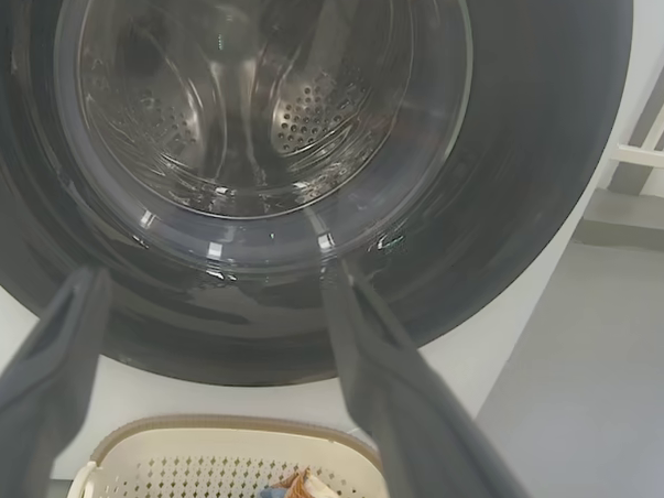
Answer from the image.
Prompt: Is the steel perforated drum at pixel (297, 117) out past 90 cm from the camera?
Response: no

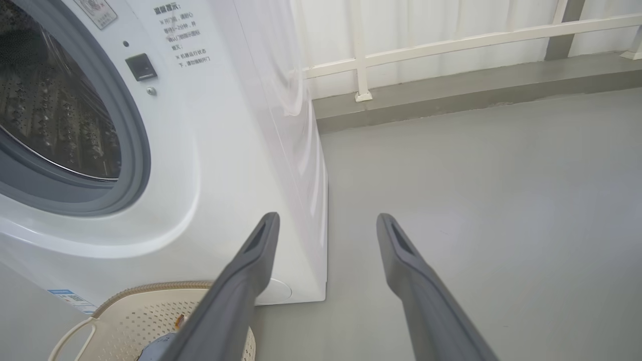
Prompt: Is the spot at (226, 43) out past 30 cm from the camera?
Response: no

